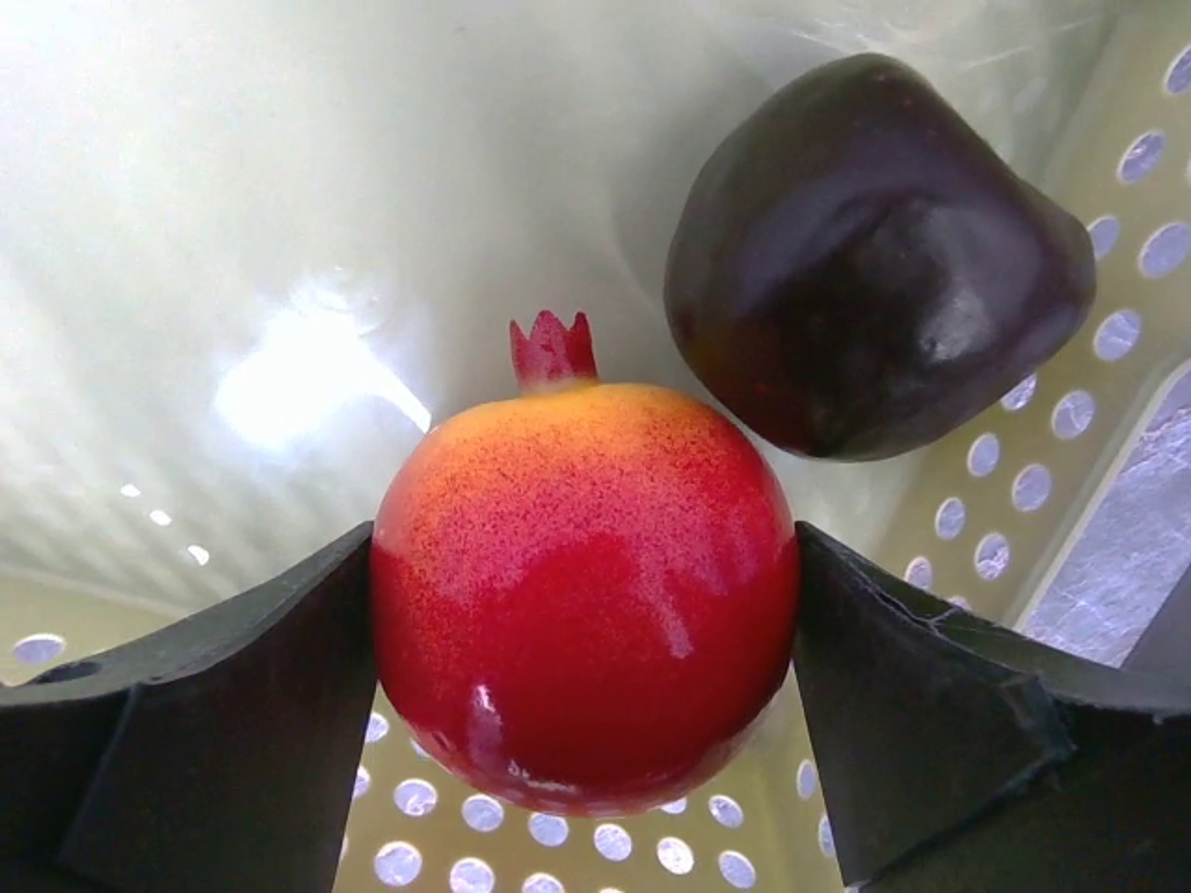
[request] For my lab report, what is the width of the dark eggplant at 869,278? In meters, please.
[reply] 0.059 m
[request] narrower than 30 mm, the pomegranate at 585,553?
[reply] no
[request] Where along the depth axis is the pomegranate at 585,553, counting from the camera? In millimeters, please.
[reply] 106 mm
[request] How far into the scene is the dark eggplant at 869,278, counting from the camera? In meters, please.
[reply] 0.101 m
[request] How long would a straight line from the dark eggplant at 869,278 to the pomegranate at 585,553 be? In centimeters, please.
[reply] 5.6 cm
